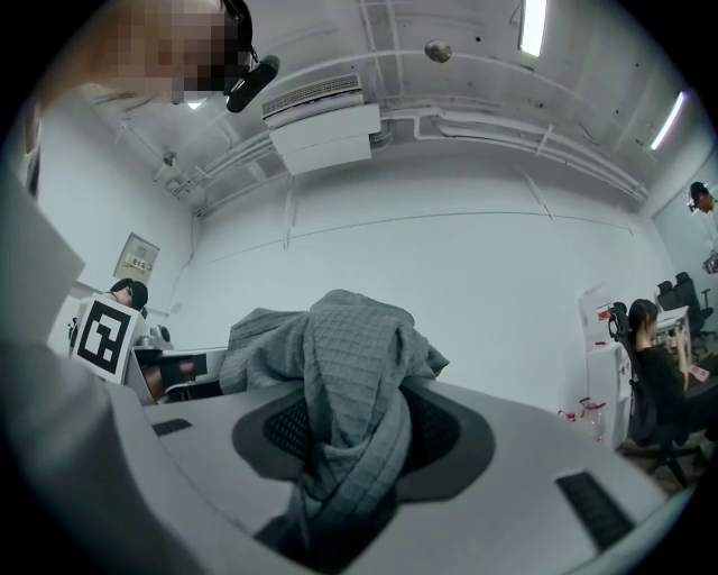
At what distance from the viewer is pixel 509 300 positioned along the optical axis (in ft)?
3.233

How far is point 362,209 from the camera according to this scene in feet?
4.778

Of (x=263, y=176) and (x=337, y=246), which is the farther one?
(x=263, y=176)

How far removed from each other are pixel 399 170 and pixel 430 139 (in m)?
0.664

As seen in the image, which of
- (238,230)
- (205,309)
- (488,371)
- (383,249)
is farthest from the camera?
(238,230)

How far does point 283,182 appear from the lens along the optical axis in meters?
1.807

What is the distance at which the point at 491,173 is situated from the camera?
139.9 centimetres

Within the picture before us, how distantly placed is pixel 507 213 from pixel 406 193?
0.986 metres

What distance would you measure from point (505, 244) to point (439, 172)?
1.014m

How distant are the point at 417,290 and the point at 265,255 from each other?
1.387 metres

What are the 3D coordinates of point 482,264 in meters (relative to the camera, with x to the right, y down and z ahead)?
(0.919, -0.190, 1.107)

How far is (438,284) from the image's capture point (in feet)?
3.672

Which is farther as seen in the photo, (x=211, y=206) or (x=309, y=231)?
(x=211, y=206)

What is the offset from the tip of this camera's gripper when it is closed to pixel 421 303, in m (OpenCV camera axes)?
(0.413, 0.041, 0.991)

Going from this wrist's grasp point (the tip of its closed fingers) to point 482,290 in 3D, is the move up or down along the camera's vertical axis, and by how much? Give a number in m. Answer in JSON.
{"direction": "up", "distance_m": 0.049}

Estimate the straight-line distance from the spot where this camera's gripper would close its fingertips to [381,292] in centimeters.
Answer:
107.4

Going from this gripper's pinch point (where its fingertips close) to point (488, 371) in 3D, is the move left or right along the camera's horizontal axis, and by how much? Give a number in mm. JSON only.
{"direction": "right", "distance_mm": 826}

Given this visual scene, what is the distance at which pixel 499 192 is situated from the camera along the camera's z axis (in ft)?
4.263

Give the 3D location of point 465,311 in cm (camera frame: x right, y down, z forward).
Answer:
(69.9, 14.7, 102.7)

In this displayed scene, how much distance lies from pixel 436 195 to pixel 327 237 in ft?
3.571

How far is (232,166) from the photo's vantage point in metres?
1.480

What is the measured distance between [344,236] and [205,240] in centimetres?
206.5

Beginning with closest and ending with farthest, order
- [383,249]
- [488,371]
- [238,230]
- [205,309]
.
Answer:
[488,371]
[383,249]
[205,309]
[238,230]

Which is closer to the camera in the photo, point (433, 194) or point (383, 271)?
point (383, 271)

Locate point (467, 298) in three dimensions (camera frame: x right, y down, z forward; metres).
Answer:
(0.732, 0.058, 1.053)

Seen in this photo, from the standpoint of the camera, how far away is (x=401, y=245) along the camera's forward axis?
4.159 feet

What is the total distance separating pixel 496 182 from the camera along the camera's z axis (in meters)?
1.348
